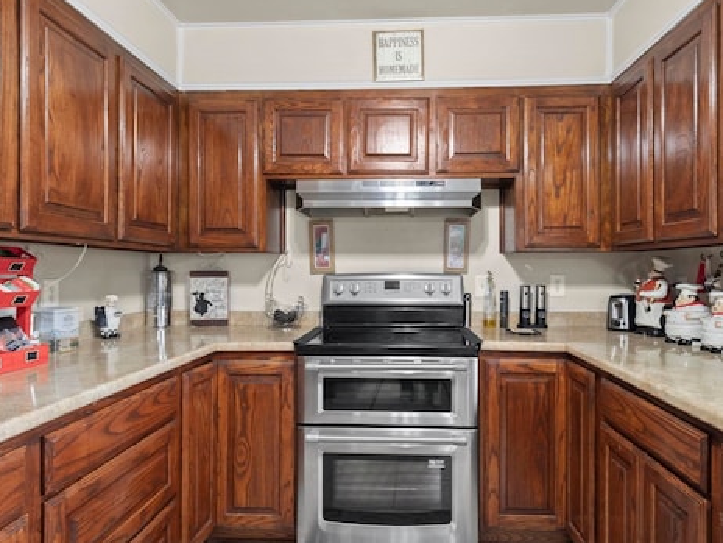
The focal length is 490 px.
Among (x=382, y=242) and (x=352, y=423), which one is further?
(x=382, y=242)

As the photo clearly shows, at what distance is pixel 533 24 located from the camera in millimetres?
2422

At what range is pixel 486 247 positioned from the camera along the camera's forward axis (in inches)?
106

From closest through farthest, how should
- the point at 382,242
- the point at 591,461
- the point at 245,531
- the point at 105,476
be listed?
the point at 105,476 < the point at 591,461 < the point at 245,531 < the point at 382,242

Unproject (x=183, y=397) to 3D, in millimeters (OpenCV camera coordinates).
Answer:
(-673, 475, 1926)

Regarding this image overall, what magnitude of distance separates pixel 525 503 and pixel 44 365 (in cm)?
191

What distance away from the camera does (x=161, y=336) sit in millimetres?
2388

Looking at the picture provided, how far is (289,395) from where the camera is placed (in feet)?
7.13

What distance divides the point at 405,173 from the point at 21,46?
1.55m

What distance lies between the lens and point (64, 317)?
1.96 meters

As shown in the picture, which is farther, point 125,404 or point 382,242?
point 382,242

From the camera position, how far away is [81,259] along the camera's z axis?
7.38 ft

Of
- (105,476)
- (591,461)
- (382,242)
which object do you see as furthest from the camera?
(382,242)

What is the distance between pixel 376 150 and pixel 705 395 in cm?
174

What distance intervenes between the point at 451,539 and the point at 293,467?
727 millimetres

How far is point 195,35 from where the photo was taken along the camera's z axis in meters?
2.60

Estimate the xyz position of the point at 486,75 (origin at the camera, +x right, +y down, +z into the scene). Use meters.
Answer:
(0.63, -0.98, 2.43)

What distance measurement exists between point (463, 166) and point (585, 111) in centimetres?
65

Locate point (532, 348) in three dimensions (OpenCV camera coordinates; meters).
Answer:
(0.73, 0.33, 2.08)

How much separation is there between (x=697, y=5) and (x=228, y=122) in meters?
2.04

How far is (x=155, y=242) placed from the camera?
2317 millimetres

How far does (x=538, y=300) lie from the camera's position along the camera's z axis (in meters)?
2.59

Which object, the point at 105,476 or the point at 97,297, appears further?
the point at 97,297
